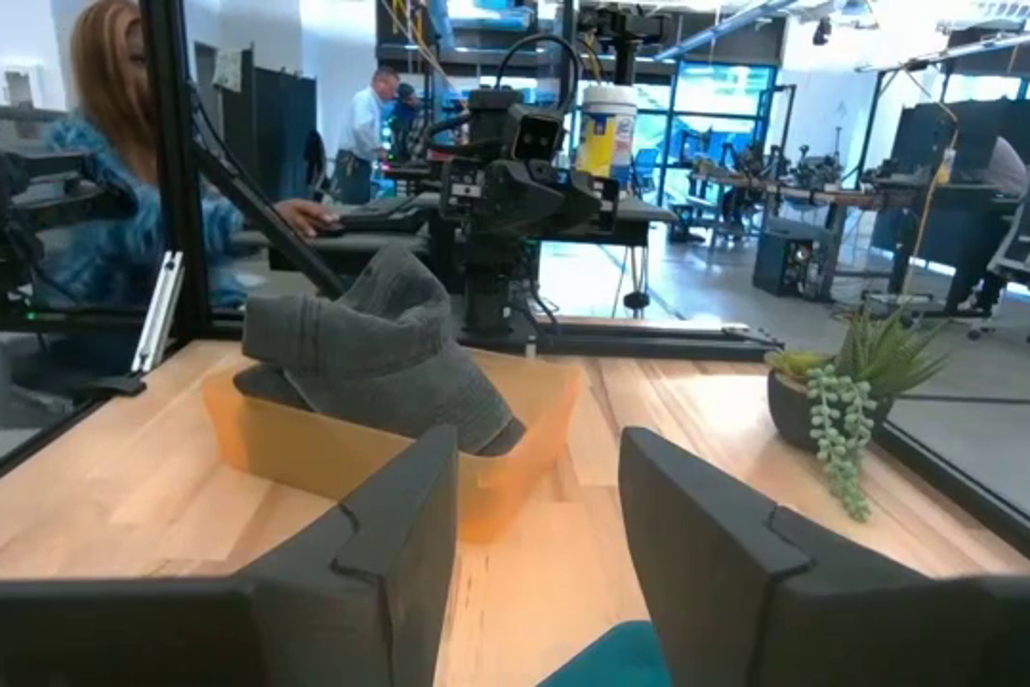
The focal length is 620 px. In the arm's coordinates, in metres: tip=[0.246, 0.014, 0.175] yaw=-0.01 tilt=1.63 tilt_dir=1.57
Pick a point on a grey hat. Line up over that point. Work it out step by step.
Grey hat: at (380, 371)
Spot straight below the gripper: below the image
Gap right in the image ≈ -0.079 m
Gap up in the image ≈ 0.294 m
Image right, in the arm's axes = (cos(yaw), sin(yaw)) = (cos(-0.01), sin(-0.01)) = (1.000, -0.010)
Image up, in the arm's axes = (-sin(yaw), cos(yaw)) = (0.010, 1.000)
Move = gap right * image right + gap up * image up = -0.079 * (1.000, -0.010) + 0.294 * (0.010, 1.000) = (-0.076, 0.295) m
Target = tip + move = (0.246, 0.014) + (-0.076, 0.295) = (0.170, 0.309) m
Length of the move = sqrt((-0.076)^2 + 0.295^2) = 0.305 m
Already lined up (within 0.02 m)? 0.305 >= 0.02, so no
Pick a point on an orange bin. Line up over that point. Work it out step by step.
Orange bin: at (294, 447)
Spot straight below the gripper: below the image
Gap right in the image ≈ -0.142 m
Gap up in the image ≈ 0.303 m
Image right, in the arm's axes = (cos(yaw), sin(yaw)) = (cos(-0.01), sin(-0.01)) = (1.000, -0.010)
Image up, in the arm's axes = (-sin(yaw), cos(yaw)) = (0.010, 1.000)
Move = gap right * image right + gap up * image up = -0.142 * (1.000, -0.010) + 0.303 * (0.010, 1.000) = (-0.139, 0.304) m
Target = tip + move = (0.246, 0.014) + (-0.139, 0.304) = (0.107, 0.318) m
Length of the move = sqrt((-0.139)^2 + 0.304^2) = 0.334 m
Already lined up (within 0.02 m)? 0.334 >= 0.02, so no
